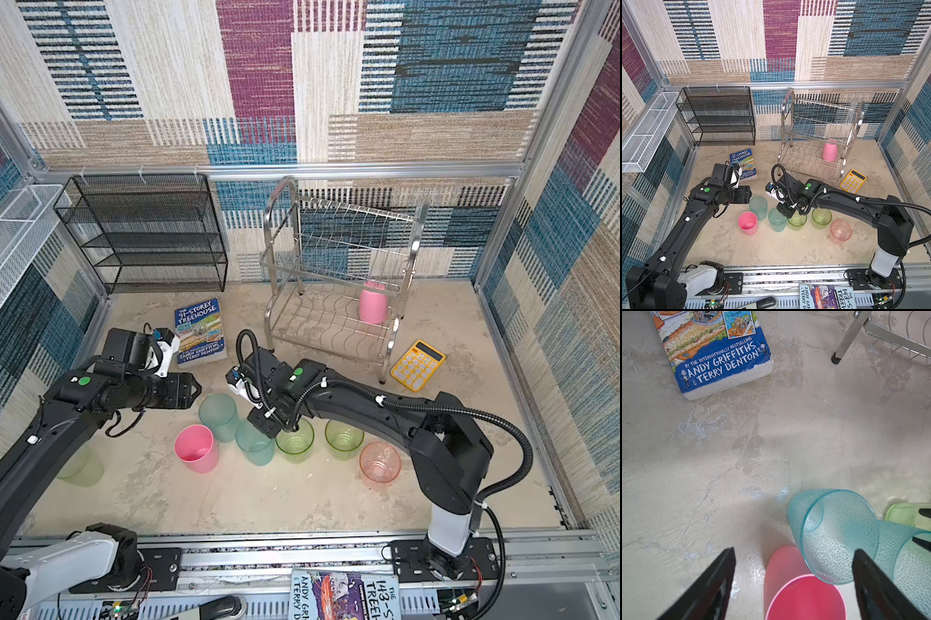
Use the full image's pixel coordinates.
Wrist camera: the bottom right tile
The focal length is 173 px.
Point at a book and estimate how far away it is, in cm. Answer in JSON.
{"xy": [716, 353], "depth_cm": 23.3}
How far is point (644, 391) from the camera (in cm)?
23.6
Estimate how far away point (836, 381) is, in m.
0.300
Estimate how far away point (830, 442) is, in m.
0.288
